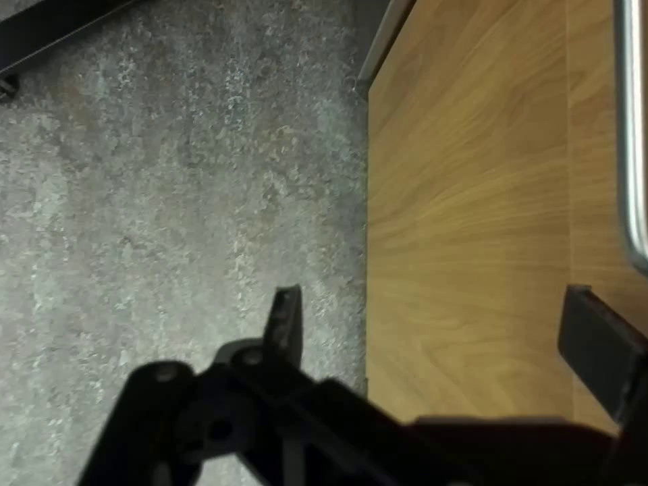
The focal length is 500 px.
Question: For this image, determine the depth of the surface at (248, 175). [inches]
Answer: About 34.6 inches.

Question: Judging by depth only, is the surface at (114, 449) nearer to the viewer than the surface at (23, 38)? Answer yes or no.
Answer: Yes.

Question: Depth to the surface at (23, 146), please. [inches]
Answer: About 33.5 inches.

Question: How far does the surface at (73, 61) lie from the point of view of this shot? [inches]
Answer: About 33.9 inches.

